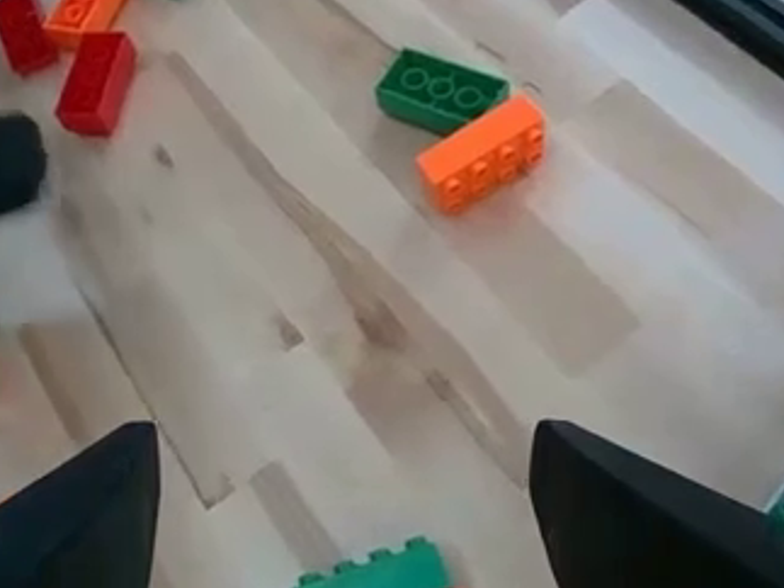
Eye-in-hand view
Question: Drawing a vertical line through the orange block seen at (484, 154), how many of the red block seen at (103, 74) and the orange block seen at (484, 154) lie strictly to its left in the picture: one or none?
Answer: one

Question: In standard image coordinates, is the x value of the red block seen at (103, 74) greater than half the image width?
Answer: no

